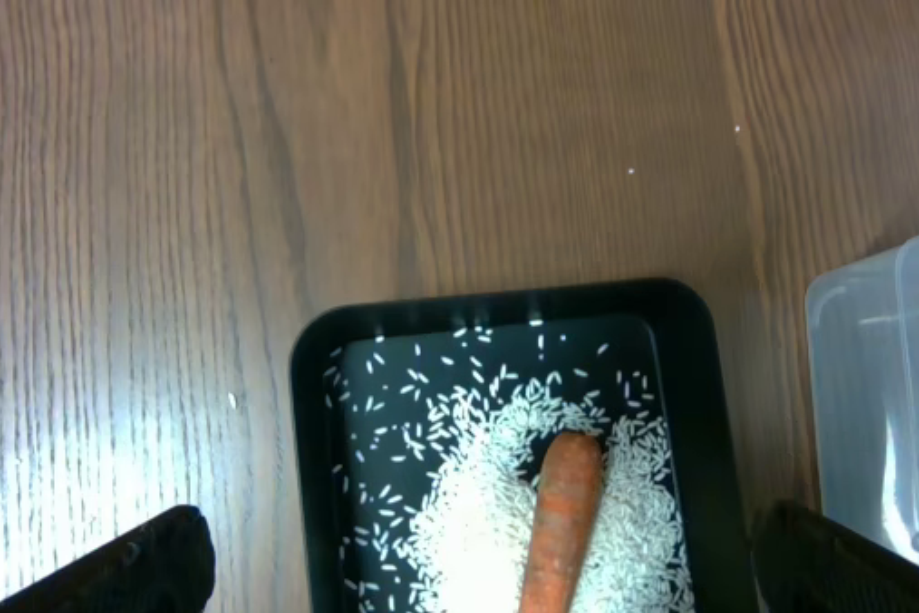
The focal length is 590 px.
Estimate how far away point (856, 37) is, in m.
0.357
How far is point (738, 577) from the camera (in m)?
0.263
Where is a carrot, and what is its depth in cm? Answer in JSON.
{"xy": [573, 461], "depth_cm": 26.0}
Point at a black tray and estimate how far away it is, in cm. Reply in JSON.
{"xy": [649, 314], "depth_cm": 29.7}
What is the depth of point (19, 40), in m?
0.272
